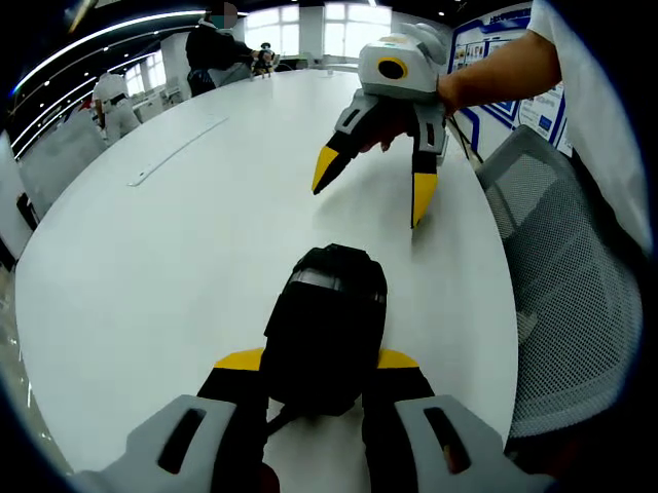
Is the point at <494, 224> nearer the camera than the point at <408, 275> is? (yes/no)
no

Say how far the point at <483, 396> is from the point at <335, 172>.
about 257 mm

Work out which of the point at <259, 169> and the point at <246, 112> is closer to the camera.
the point at <259, 169>

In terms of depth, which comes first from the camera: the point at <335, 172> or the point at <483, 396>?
the point at <483, 396>

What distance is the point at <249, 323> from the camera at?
about 152 mm

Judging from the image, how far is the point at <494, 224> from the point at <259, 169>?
about 342 mm

